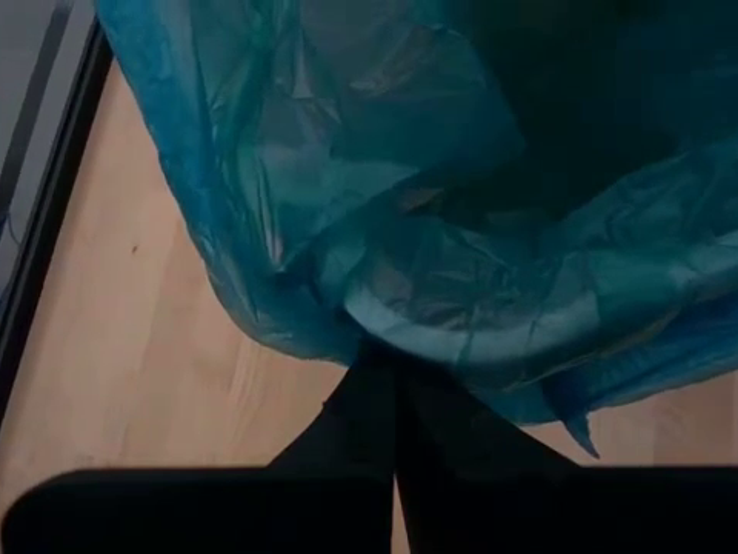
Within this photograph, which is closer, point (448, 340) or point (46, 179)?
point (448, 340)

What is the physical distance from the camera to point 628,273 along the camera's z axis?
0.08 m

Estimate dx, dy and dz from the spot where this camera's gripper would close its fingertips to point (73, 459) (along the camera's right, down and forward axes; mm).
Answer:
(-252, 132, 291)

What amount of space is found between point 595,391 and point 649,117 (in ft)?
0.18

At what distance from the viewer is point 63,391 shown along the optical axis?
0.42m

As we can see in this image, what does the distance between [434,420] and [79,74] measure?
21.44 inches

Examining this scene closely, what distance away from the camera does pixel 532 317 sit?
0.279ft

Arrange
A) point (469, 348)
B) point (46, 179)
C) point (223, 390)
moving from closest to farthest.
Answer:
point (469, 348)
point (223, 390)
point (46, 179)

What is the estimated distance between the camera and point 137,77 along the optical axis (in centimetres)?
9.0

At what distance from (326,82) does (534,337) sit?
0.188 ft

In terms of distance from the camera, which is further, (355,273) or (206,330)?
(206,330)

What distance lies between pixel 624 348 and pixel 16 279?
0.50 meters

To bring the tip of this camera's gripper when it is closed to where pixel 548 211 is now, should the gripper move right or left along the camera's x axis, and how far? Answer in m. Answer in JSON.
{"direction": "right", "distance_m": 0.029}

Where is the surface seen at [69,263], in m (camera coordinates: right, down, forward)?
(-0.276, -0.012, 0.447)

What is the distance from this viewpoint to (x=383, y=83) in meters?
0.09

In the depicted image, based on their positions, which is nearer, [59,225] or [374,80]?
[374,80]

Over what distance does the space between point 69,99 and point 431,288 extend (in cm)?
51.6

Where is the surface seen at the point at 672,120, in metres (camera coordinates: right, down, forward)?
(0.058, -0.030, 0.097)

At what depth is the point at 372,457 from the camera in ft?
0.20

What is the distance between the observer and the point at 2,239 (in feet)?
4.60

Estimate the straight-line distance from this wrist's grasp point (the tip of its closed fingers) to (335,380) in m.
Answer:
0.27

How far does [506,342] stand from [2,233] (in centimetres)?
172.8

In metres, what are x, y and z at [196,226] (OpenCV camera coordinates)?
(-0.034, -0.010, 0.096)

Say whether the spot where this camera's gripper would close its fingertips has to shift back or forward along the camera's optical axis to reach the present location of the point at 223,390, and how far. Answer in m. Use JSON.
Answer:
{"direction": "forward", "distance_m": 0.280}

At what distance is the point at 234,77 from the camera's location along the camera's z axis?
0.285 feet

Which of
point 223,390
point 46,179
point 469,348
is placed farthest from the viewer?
point 46,179

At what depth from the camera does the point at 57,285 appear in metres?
0.44
